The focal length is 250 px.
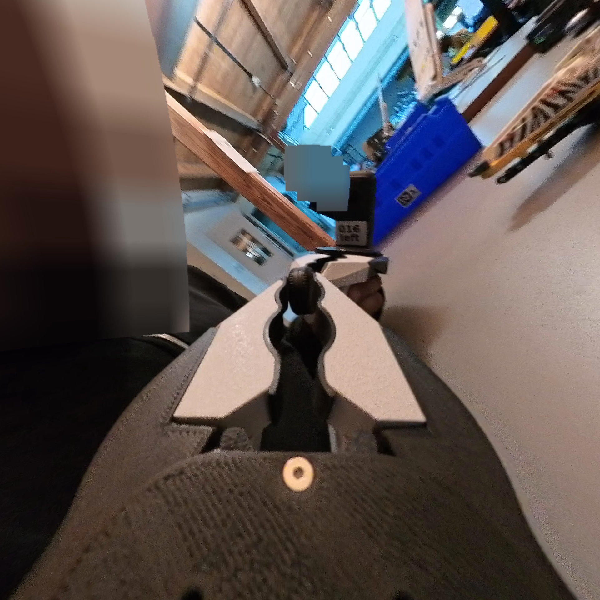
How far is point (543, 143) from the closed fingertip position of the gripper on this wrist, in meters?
0.263

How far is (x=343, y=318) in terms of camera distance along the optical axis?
0.323 feet

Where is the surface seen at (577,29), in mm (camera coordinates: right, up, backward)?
(447, 436, -405)

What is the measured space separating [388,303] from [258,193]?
6.112 feet

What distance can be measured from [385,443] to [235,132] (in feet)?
19.986

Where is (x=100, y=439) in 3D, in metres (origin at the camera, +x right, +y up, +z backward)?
(-0.137, -0.096, -0.173)

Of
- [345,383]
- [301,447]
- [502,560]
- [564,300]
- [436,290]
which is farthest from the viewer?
[436,290]

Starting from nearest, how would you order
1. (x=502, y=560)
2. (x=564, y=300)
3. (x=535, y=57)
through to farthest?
(x=502, y=560) → (x=564, y=300) → (x=535, y=57)

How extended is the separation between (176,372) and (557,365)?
0.172 meters

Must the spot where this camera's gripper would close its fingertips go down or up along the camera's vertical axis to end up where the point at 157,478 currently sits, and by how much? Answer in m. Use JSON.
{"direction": "down", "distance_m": 0.049}

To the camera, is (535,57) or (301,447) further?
(535,57)

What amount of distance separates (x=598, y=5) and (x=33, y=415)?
838 mm

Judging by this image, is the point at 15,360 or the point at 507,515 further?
the point at 15,360

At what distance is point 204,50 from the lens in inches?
128.65

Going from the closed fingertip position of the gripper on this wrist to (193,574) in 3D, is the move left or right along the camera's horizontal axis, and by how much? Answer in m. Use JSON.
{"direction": "left", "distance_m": 0.016}

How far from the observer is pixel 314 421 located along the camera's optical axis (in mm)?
235

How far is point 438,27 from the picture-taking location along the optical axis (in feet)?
14.047

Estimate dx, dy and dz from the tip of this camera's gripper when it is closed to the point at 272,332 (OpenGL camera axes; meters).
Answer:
(-0.011, -0.027, 0.054)

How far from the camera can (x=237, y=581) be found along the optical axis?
0.124 feet

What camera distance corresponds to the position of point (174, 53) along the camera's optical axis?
2.153 m

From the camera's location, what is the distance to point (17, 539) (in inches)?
5.11

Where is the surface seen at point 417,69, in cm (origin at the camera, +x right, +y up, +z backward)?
(51.9, 101.6, -110.8)

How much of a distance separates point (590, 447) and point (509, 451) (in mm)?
29

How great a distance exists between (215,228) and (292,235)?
3384mm

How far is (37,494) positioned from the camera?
14.3cm

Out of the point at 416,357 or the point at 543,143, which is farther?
the point at 543,143

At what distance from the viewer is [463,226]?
0.300 m
